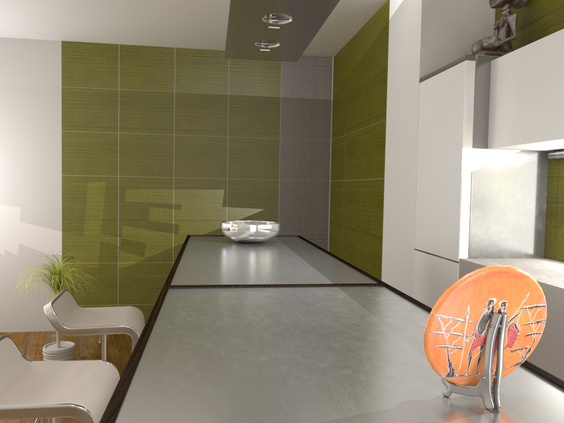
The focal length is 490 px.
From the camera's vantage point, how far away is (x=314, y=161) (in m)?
4.98

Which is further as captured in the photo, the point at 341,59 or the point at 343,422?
the point at 341,59

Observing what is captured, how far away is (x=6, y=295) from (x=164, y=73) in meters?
2.59

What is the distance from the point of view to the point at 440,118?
2.64 m

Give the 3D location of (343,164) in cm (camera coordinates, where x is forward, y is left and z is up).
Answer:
(452, -57, 43)

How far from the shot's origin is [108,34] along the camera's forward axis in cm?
435

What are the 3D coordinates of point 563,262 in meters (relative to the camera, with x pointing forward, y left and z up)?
(2.36, -1.36, -0.25)

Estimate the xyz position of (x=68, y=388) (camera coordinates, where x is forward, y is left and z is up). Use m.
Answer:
(1.62, 0.71, -0.59)

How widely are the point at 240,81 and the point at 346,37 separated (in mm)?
1139

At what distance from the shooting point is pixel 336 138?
4.81 meters

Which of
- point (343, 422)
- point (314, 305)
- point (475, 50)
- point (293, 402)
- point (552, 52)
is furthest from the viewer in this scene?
point (475, 50)

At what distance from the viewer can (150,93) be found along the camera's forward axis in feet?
15.5

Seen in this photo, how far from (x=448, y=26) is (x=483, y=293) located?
106 inches

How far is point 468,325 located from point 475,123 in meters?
1.99

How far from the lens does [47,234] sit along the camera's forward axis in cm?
464

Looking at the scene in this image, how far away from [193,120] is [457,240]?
3107mm

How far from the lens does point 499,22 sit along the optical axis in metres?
2.64

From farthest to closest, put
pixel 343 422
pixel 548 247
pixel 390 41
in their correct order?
pixel 390 41 > pixel 548 247 > pixel 343 422

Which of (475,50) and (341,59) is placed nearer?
(475,50)

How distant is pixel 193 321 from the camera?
40.9 inches

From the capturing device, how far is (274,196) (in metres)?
4.94

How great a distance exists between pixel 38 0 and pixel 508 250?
11.8 feet

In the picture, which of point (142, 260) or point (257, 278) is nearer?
point (257, 278)
